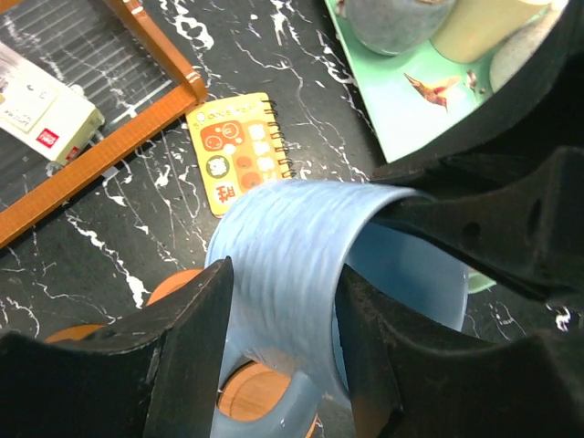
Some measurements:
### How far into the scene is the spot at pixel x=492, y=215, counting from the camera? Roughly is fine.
The distance between the camera and the spot at pixel x=492, y=215 comes out to 8 centimetres.

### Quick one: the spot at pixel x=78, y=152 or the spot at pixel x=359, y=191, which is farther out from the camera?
Of the spot at pixel x=359, y=191 and the spot at pixel x=78, y=152, the more distant from the viewpoint is the spot at pixel x=78, y=152.

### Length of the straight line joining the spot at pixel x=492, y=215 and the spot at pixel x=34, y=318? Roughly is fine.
The vector from the spot at pixel x=492, y=215 to the spot at pixel x=34, y=318 has a length of 34 centimetres.

